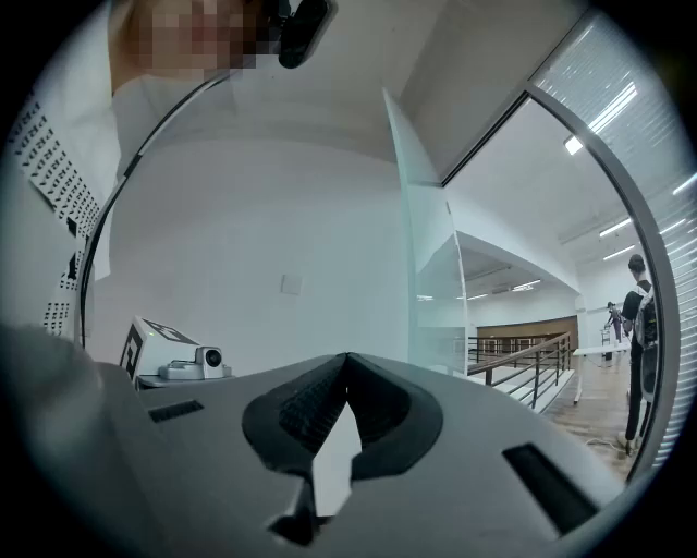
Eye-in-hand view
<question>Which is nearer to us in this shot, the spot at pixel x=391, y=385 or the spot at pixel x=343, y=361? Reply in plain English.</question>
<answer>It looks like the spot at pixel x=391, y=385 is nearer.</answer>
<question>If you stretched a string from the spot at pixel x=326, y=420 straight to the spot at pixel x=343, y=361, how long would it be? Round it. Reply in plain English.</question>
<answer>Estimated: 0.04 metres.</answer>
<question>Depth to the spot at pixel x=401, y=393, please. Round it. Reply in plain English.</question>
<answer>The spot at pixel x=401, y=393 sits about 0.06 metres away.</answer>
